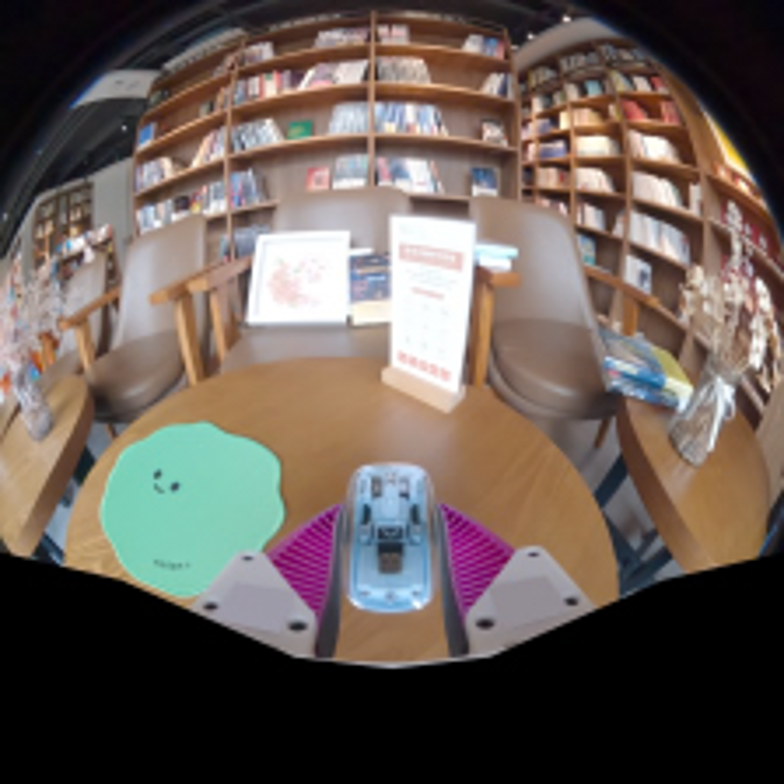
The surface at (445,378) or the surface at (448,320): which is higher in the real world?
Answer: the surface at (448,320)
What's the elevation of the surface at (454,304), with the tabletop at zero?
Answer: 13.0 centimetres
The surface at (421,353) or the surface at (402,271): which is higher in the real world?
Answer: the surface at (402,271)
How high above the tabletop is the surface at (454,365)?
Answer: 5.7 centimetres
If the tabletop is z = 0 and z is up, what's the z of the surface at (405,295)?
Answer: 12.4 centimetres
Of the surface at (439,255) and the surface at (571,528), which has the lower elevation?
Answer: the surface at (571,528)
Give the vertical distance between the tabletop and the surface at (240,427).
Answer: 0.0 centimetres
